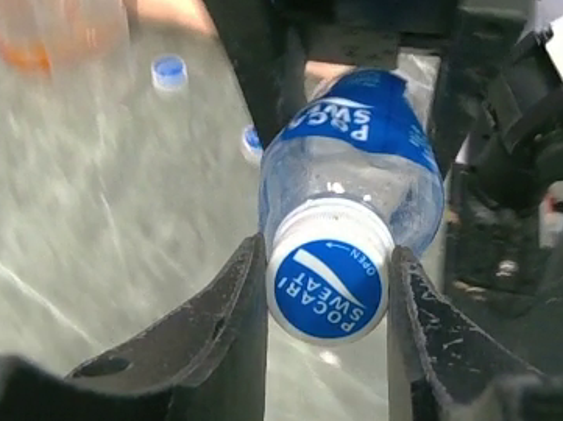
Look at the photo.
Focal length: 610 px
Q: Reading this photo right to left, which comes first, the bottle cap near (167, 67) or the white cap near (329, 258)?
A: the white cap
Q: After turning this image a quarter turn clockwise, is the blue-labelled bottle near (351, 184) above or below the bottle cap near (167, 67)?
A: below
Q: Would the white cap near (329, 258) lead if the bottle cap near (167, 67) and the white cap near (329, 258) got reeled in toward the camera together?
A: yes
